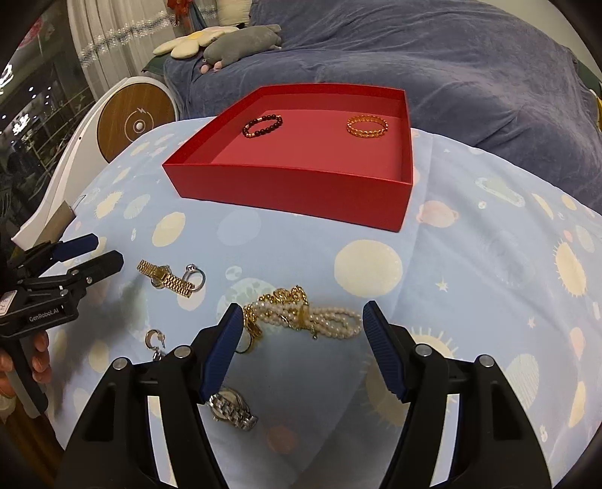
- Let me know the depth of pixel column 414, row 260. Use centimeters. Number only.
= 15.7
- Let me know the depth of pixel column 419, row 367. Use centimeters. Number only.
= 6.5
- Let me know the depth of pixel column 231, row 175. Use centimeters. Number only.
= 18.4
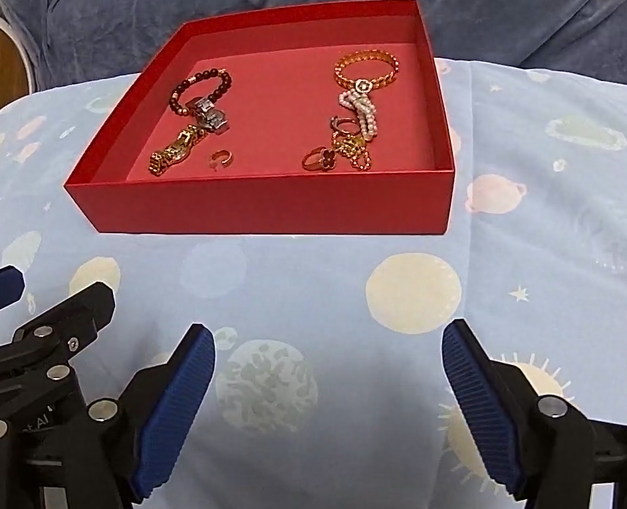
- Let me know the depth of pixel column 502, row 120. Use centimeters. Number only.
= 26.6
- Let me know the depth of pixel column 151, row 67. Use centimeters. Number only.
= 31.4
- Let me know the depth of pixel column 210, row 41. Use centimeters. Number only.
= 37.3
